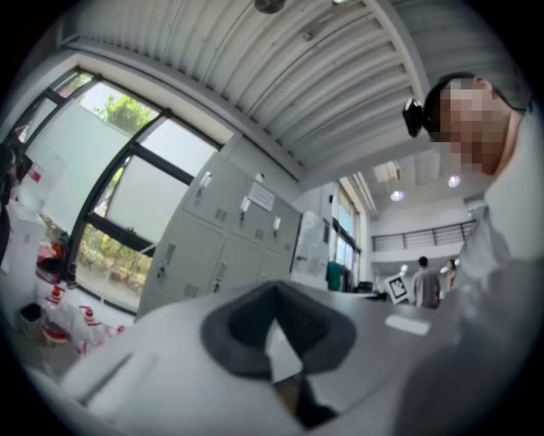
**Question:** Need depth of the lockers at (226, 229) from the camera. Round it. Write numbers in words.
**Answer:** seventy-four centimetres

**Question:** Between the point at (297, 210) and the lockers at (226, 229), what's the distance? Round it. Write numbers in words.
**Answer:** seventy centimetres

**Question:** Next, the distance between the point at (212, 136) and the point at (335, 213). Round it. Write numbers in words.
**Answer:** three hundred forty centimetres

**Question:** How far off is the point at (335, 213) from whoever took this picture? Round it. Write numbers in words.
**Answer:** three hundred forty-four centimetres

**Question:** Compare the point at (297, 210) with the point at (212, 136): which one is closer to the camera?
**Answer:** the point at (297, 210)

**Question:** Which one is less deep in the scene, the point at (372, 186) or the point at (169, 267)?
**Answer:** the point at (169, 267)

